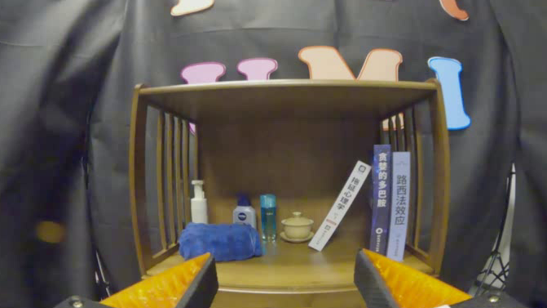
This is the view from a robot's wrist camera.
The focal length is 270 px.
**Given the folded blue towel near <221, 243> and the white pump bottle near <197, 202>, return the one farther from the camera.**
The white pump bottle is farther.

**How far away from the viewer does the slim teal bottle near <267, 217> sit?**
It's 668mm away.

**Estimate the camera's range to the lidded teacup near <297, 226>.**
I'd estimate 635mm.

**Between the countertop near <289, 268> and the drawer near <287, 307>, which is at greater depth?**
The countertop lies farther out.

**From the drawer near <287, 307>, how far is the slim teal bottle near <267, 217>?**
Just about 312mm.

**Point <408, 106> vs point <259, 305>: is the first one nearer the camera?**
No

